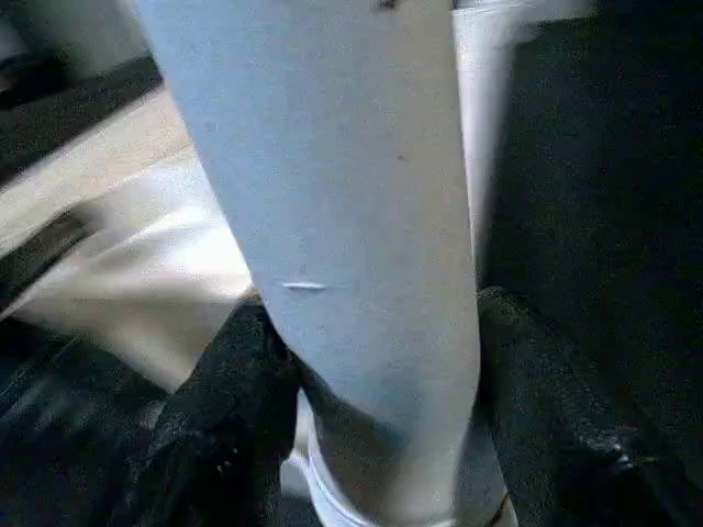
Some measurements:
The range from the camera to pixel (x=179, y=458) is 6 cm.
In camera coordinates, pixel (x=190, y=459) has a depth of 6 cm.
Looking through the camera, pixel (x=378, y=226) is about 6 cm away.
A straight line from pixel (x=179, y=458) to pixel (x=221, y=19) would be 6 cm long.
The Euclidean distance from pixel (x=386, y=101) to pixel (x=378, y=226) measures 2 cm.
